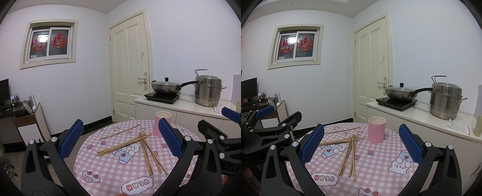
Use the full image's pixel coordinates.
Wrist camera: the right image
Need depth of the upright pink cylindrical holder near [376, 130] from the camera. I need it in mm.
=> 385
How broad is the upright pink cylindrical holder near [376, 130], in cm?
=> 7.9
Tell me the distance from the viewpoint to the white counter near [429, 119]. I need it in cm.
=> 47.3
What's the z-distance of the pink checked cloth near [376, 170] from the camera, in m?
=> 0.245
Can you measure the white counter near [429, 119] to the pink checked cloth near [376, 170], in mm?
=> 464
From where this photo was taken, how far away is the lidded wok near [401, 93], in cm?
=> 68.9
